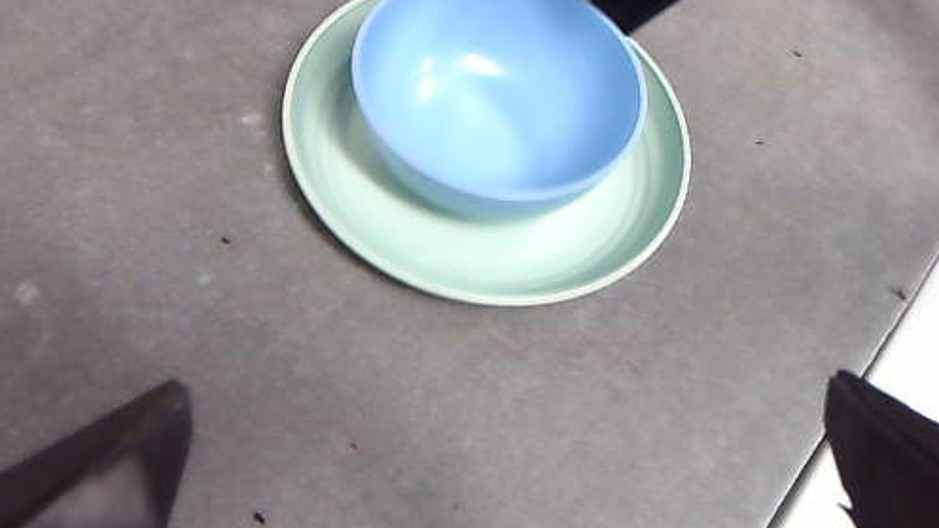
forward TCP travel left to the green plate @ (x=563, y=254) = 26.8 centimetres
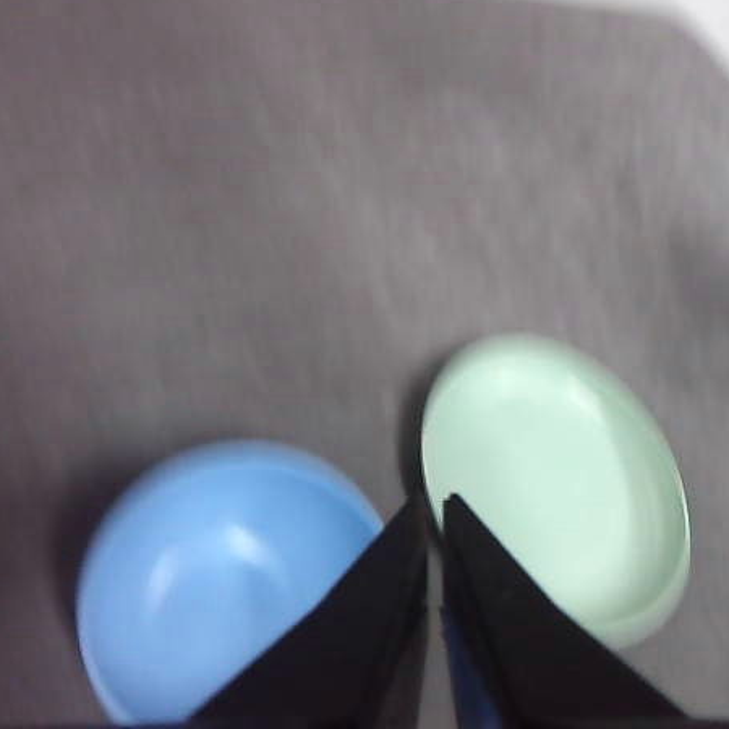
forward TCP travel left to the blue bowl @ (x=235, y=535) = 21.0 centimetres
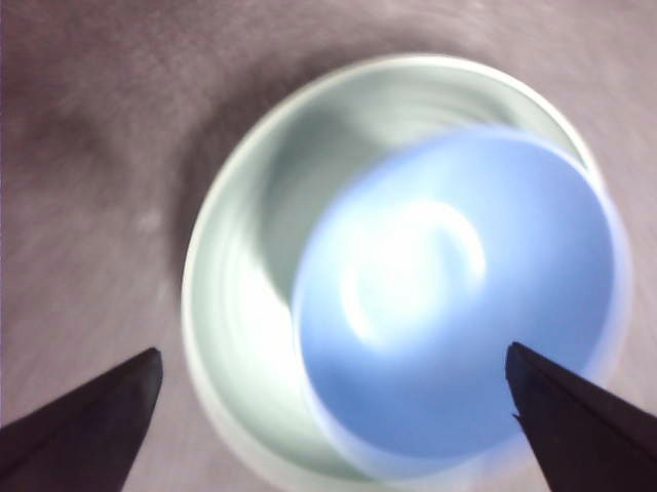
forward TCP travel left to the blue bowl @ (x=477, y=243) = 10.2 centimetres
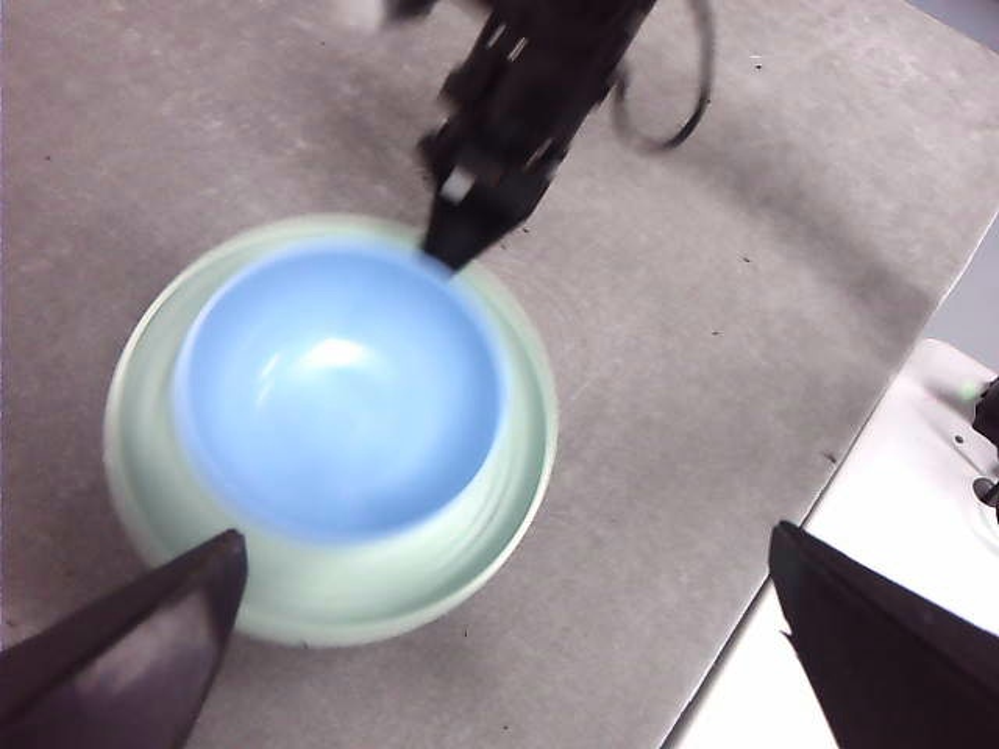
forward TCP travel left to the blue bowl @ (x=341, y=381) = 19.6 centimetres
